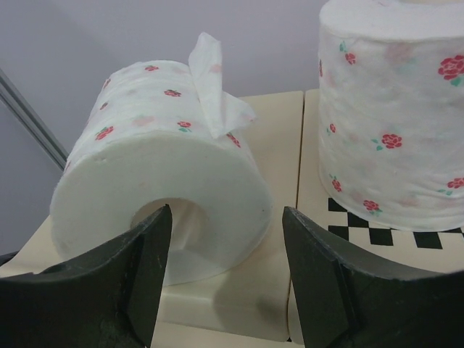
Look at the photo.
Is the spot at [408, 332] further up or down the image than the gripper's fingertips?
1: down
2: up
1

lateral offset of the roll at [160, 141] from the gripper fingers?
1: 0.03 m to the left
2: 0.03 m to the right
1

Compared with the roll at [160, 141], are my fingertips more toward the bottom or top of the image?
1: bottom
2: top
1

